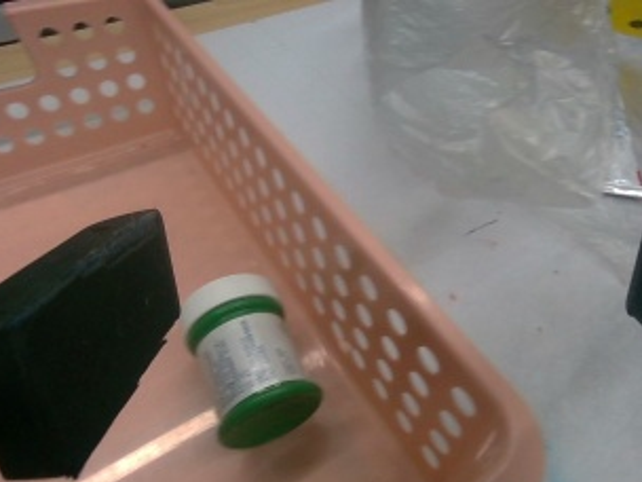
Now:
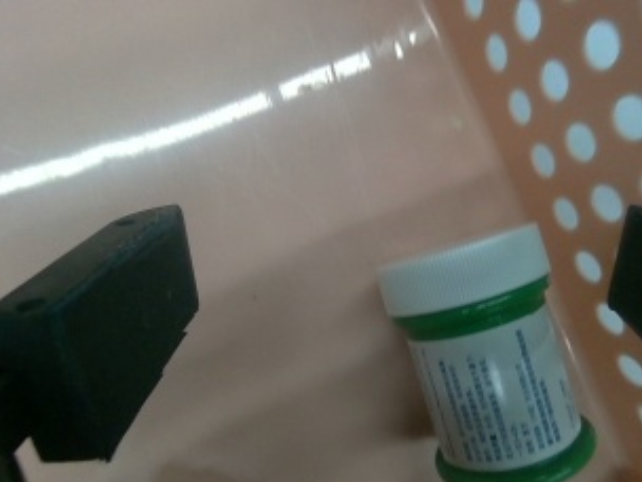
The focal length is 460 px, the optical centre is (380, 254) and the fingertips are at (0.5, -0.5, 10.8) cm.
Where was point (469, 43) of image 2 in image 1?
[228, 191]
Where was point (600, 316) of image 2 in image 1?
[334, 330]
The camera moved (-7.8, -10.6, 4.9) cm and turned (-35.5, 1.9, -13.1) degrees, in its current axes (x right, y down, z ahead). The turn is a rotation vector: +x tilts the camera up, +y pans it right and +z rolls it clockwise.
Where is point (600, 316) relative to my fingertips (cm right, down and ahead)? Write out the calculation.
Same point in image 1: (334, 330)
Lens distortion: small
With the camera's turn undone = (334, 330) rotated by (35.5, -1.9, 13.1) degrees = (331, 14)
Parallax in y = 14 - 316 = -302 px
Pixels from centre = 14 - 254 = -240 px
Depth = (focal length · move down - pixels from centre · move ahead) / parallax = (460 · (-10.6) - (-240) · 4.9) / (-302) = (-4876 - (-1176)) / (-302) = -3700 / (-302) = 12.3 cm
Right of the camera = (x - centre x) · depth / focal length = (600 - 380) · 12.3 / 460 = 5.9 cm
Down from the camera = (y - centre y) · depth / focal length = (316 - 254) · 12.3 / 460 = 1.7 cm
From the fingertips = (right, down, depth) - fingertips = (5.9, 1.7, 12.3) - (0.5, -0.5, 10.8) = (5.4, 2.2, 1.5) cm
If I closed now, would that point be between the fingertips? no
